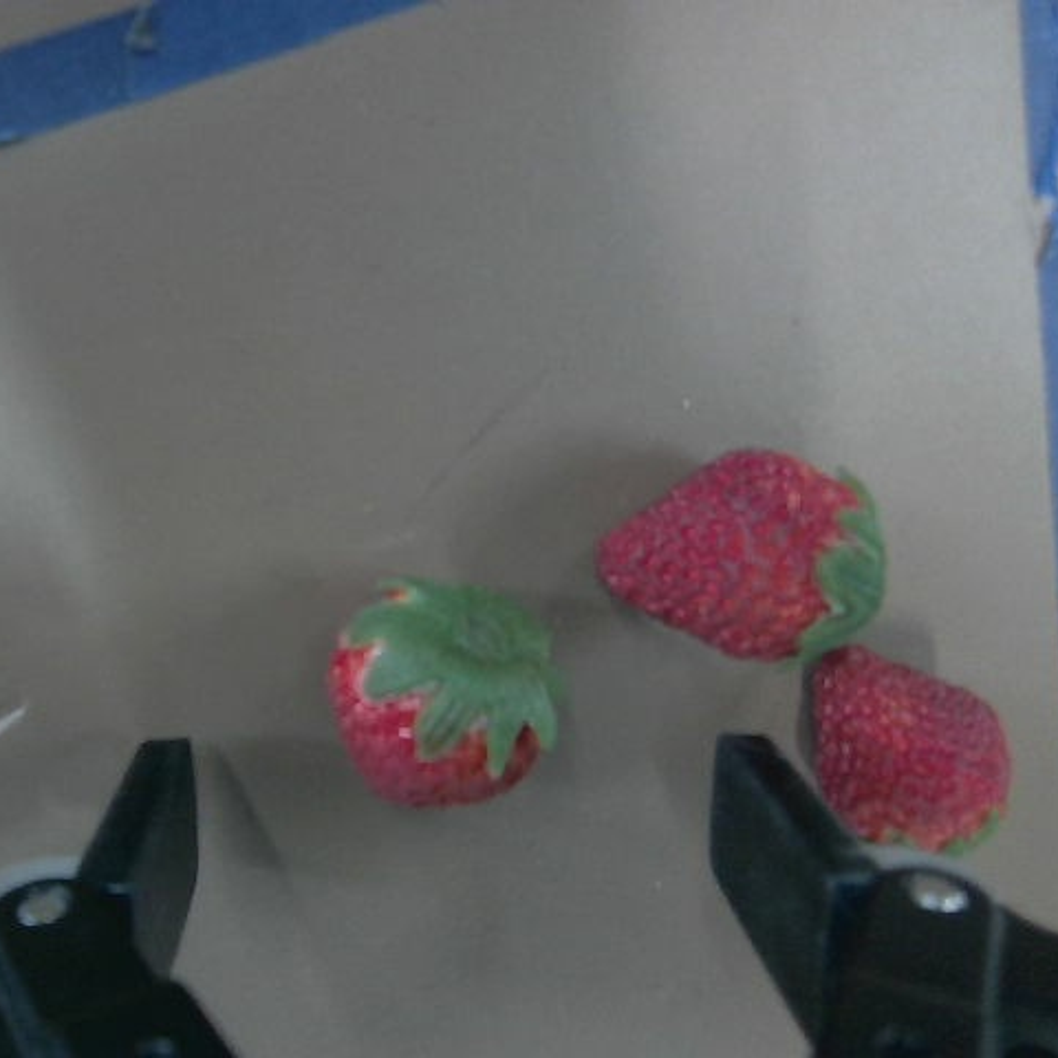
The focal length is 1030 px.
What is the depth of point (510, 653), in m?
0.136
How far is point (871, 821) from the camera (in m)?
0.177
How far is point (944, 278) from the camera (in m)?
0.171
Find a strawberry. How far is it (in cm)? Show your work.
Position in the image: (444, 682)
Edges: (330, 681), (555, 711)
Apparent span = √((555 − 330)² + (711 − 681)²) = 227 px
Real span ≈ 3.0 cm
Distance = focal length × real span ÷ apparent span = 1030 × 3.0 ÷ 227 = 13.6 cm
